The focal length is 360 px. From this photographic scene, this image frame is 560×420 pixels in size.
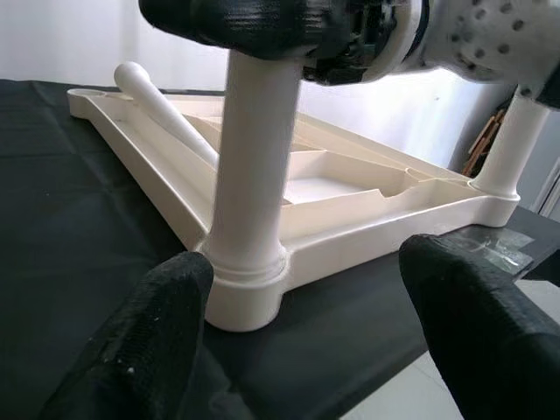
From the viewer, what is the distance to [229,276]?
0.636ft

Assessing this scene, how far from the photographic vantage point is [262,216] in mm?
189

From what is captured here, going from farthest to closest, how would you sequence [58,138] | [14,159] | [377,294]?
[58,138] > [14,159] > [377,294]

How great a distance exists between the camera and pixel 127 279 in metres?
0.228

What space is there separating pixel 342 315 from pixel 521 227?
1.078 ft

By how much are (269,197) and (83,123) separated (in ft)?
1.336

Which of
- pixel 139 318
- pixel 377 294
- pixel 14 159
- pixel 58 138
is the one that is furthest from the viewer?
pixel 58 138

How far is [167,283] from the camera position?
3.04 inches

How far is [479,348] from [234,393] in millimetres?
137

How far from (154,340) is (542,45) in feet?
0.712

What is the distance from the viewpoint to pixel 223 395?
0.559ft

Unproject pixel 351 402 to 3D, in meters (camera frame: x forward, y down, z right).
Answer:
(0.181, 0.098, 0.035)

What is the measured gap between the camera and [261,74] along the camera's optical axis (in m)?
0.155

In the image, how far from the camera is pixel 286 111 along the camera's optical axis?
0.168 m

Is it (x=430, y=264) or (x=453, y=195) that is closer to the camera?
(x=430, y=264)

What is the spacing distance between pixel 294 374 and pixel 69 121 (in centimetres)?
46.5

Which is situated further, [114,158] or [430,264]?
[114,158]

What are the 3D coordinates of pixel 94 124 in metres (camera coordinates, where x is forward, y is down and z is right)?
(0.463, -0.110, -0.245)

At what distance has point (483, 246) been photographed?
378mm

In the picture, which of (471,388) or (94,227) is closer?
(471,388)

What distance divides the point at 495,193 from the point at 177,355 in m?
0.446

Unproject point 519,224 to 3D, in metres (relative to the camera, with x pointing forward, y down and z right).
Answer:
(0.445, 0.019, 0.297)

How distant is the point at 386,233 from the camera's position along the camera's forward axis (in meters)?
0.290
